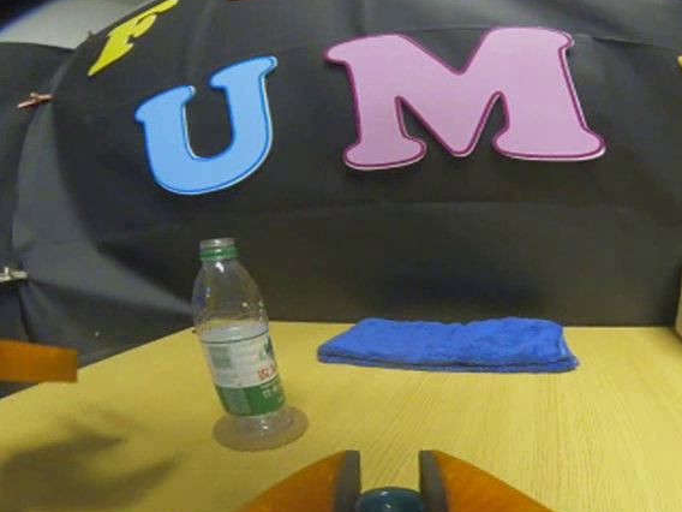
**Camera-to-surface at (380, 240) range? (Unit: centimetres)**
About 62.8 cm.

**Of the two, the surface at (639, 465) and the surface at (235, 156), which is closest to the camera?**
The surface at (639, 465).

**Let me know the depth of the surface at (323, 337). (Unit: centimetres)**
About 64.8 cm.

**If I'm looking through this camera, how far away is the surface at (652, 277)? (Unit: centimetres)**
About 46.9 cm.

**If I'm looking through this camera, how far away is the surface at (482, 397)? (Unit: centimetres)**
About 37.2 cm.

